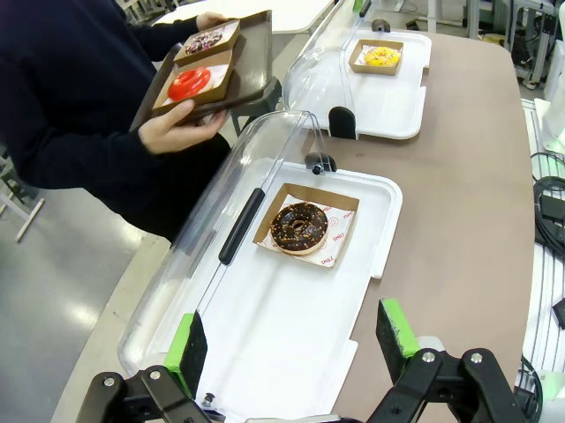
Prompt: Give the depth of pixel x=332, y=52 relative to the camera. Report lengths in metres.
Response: 0.517 metres

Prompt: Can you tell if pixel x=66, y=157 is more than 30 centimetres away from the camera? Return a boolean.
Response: True

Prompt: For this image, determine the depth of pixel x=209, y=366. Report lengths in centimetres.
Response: 44.6 centimetres

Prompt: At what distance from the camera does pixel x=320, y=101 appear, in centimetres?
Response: 70.5 centimetres

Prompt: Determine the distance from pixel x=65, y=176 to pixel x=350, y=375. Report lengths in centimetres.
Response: 52.9 centimetres

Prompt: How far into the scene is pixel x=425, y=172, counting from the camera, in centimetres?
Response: 54.9 centimetres

